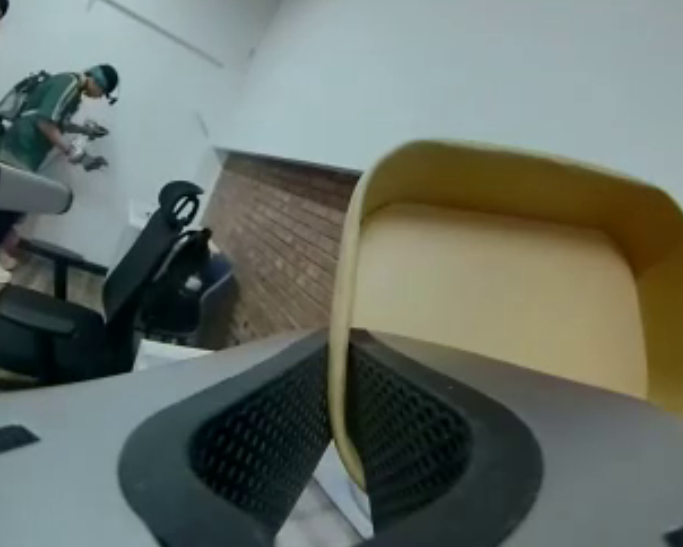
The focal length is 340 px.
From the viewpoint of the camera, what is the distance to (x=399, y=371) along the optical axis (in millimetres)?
92

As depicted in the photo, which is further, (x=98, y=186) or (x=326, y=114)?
(x=98, y=186)

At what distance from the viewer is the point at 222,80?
8.277 ft

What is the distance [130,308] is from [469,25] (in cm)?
143.7

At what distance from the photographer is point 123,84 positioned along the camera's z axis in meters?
2.142

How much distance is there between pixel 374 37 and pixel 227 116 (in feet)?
6.058

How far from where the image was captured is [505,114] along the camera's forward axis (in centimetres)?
68.1

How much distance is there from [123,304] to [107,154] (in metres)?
1.884

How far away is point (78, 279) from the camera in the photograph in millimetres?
2298

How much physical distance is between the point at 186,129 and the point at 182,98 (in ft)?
0.883

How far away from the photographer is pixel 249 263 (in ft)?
6.003

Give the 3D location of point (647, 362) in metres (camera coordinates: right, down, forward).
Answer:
(0.157, 0.059, 0.151)

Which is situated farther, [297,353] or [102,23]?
[102,23]

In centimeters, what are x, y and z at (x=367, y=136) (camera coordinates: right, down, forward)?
(8.5, -44.4, 106.1)

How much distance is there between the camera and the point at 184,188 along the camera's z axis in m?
1.243

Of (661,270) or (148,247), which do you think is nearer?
(661,270)

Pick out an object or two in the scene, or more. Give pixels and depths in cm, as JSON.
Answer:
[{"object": "container", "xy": [530, 292], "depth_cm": 14.9}]

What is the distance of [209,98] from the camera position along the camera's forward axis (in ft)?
8.290
